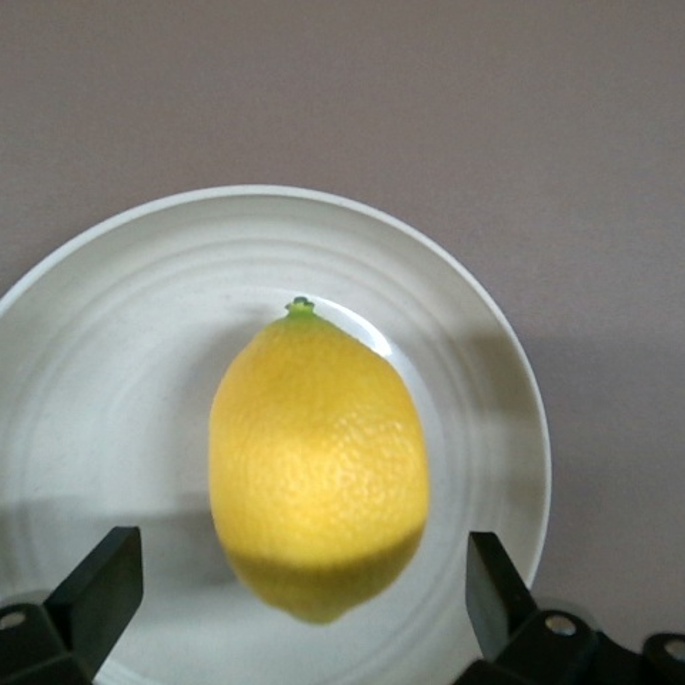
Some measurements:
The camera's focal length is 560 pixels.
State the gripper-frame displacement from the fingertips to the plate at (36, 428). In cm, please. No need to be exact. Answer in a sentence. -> Travel 8 cm left, 4 cm up and 0 cm forward.
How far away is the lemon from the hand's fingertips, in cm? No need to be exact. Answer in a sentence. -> The gap is 5 cm.
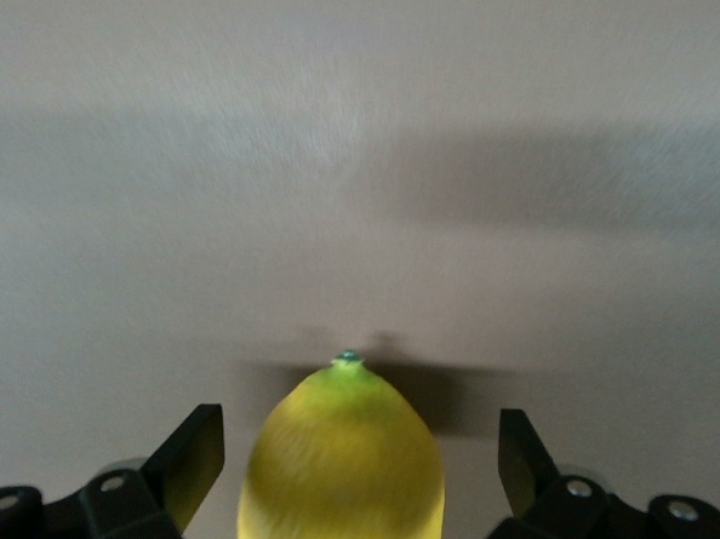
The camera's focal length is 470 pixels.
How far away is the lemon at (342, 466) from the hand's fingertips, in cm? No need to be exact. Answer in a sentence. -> The gap is 4 cm.
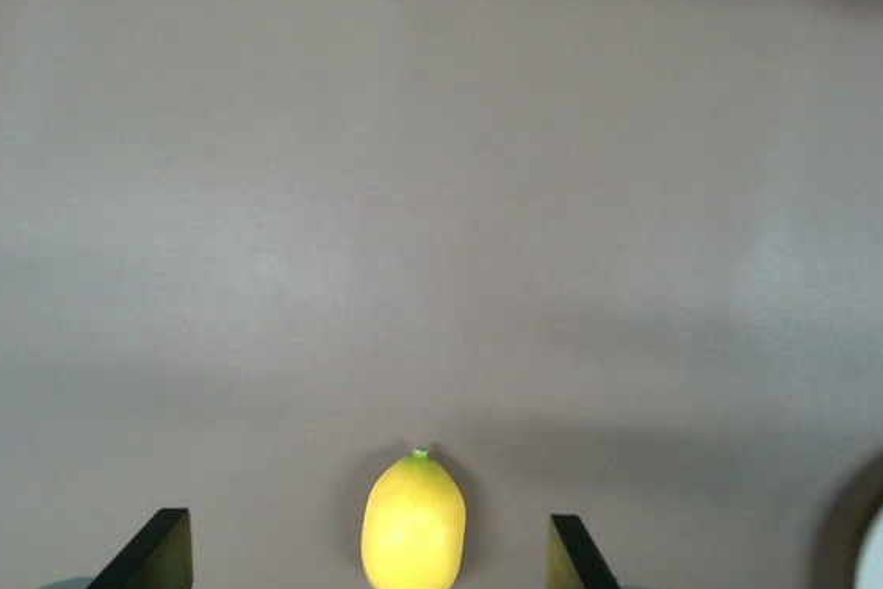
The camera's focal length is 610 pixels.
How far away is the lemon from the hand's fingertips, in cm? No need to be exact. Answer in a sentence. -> The gap is 19 cm.
